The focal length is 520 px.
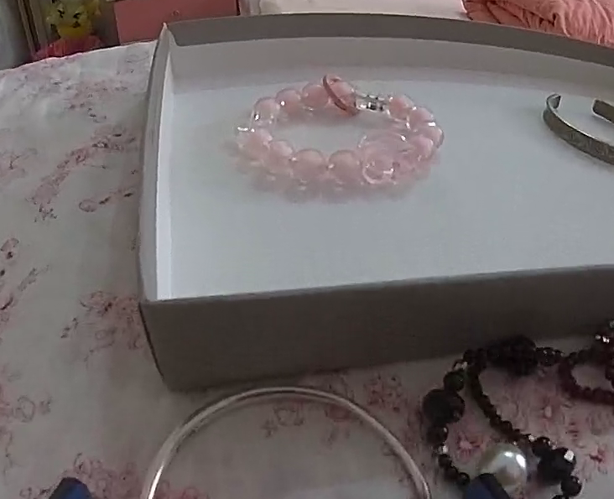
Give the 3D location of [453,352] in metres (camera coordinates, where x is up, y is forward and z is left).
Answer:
(-0.028, 0.140, -0.042)

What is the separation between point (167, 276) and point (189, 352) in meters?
0.034

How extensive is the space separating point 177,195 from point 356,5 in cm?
140.3

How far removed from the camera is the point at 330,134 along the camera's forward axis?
0.225 m

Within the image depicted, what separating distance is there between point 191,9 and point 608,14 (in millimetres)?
1324

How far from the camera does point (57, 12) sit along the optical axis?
5.505ft

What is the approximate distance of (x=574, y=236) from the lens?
0.613 ft

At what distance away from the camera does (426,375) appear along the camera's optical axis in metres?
0.137

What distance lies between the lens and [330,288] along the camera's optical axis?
112mm

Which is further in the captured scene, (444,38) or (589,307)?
(444,38)

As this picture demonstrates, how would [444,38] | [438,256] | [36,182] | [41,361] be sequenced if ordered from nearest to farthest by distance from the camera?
[41,361]
[438,256]
[36,182]
[444,38]

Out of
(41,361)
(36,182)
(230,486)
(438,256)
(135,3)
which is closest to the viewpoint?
(230,486)

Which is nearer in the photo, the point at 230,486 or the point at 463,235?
the point at 230,486

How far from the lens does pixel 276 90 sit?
0.256 metres

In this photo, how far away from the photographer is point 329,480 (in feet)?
0.373

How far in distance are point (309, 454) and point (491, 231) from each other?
11.0cm

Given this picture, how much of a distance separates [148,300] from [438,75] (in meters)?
0.237

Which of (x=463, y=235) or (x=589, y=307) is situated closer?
(x=589, y=307)

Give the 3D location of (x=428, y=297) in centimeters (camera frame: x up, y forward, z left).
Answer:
(-1.1, 11.9, -2.8)

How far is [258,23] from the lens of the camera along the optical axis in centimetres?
26.5

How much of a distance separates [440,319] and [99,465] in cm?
9.4

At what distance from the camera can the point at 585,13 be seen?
985mm

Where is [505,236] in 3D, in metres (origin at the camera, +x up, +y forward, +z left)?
(0.007, 0.183, -0.073)
